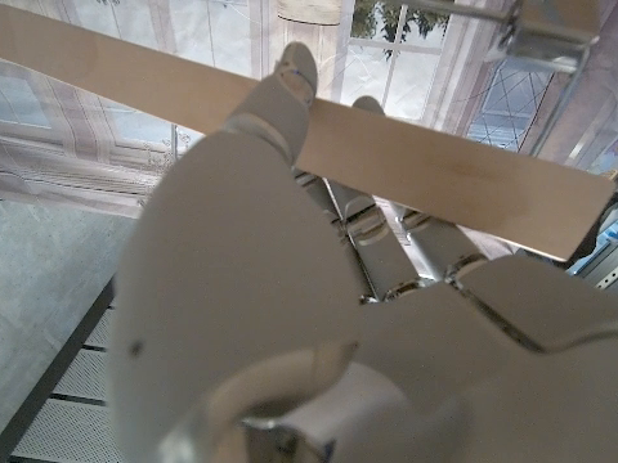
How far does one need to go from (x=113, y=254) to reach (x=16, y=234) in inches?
21.74

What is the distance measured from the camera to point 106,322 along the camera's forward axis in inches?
53.24

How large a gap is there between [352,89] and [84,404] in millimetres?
1436

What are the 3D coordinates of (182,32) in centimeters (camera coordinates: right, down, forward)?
(-24.7, -35.6, 56.4)

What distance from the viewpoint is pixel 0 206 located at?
3.079 feet

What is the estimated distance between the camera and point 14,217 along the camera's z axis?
99.0 cm

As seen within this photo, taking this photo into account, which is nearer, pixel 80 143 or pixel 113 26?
pixel 113 26

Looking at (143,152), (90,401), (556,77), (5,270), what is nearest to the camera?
(556,77)

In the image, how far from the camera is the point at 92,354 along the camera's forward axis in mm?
1240

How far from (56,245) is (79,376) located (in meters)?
0.513

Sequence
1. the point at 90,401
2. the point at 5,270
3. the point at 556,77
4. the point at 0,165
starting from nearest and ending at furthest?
the point at 556,77
the point at 0,165
the point at 5,270
the point at 90,401

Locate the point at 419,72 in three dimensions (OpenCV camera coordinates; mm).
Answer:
(209, -277, 555)

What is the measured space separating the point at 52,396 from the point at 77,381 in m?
0.087

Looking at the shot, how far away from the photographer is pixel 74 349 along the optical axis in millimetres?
1234

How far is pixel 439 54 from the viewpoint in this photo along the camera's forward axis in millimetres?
535

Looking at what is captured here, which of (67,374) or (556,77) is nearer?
(556,77)

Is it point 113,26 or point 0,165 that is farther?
point 0,165

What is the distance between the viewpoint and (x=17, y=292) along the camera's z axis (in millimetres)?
1016

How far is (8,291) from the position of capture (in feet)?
3.235

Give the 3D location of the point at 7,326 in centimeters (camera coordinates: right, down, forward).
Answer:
(-106.6, 30.8, 99.0)

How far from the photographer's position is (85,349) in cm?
124.9

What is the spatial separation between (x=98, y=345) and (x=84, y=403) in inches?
8.94

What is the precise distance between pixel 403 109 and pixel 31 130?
3.038 feet
